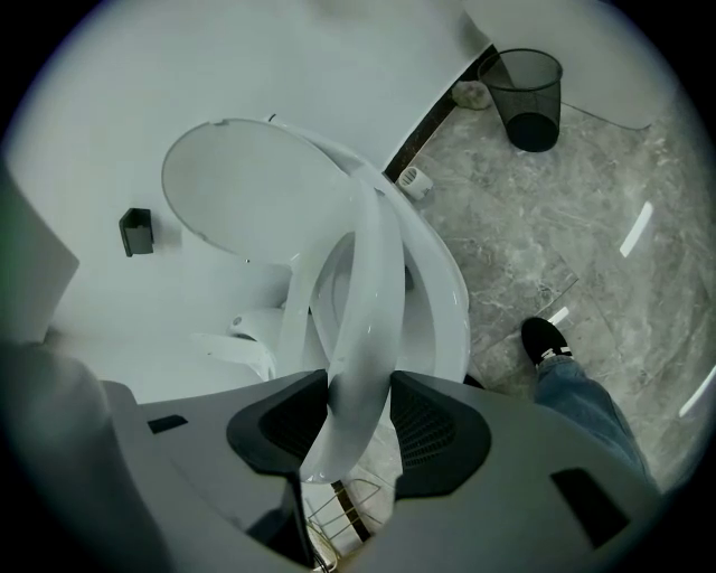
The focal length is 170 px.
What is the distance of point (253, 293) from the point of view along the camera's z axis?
0.984m

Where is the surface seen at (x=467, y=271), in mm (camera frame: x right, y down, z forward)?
(365, -65, 515)

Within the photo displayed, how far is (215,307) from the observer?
913 millimetres

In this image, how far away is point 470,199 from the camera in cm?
49.6

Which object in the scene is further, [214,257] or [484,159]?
[214,257]

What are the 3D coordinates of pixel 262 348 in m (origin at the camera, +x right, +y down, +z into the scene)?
(-0.467, 0.279, 0.721)

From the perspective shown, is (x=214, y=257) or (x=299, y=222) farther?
(x=214, y=257)

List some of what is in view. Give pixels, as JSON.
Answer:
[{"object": "seat ring", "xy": [368, 279]}]

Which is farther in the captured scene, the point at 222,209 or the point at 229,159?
the point at 222,209

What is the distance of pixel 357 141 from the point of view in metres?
0.546

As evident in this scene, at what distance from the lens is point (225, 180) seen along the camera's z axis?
28.7 cm

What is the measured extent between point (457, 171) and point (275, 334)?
1059 millimetres

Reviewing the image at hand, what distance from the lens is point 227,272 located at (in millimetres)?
776

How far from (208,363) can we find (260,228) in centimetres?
133.9

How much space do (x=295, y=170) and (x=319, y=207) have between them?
104 mm

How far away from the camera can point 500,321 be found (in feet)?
1.390

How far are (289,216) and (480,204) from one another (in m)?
0.611

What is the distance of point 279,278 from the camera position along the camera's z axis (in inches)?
38.30
